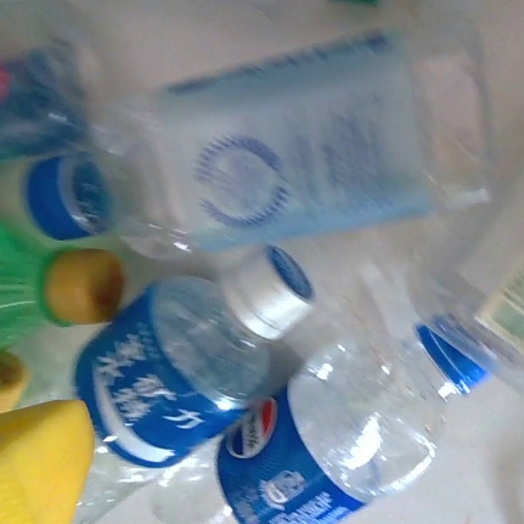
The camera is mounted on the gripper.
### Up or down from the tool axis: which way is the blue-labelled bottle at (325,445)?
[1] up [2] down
[2] down

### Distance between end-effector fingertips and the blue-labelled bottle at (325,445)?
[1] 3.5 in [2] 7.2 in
[1] 3.5 in

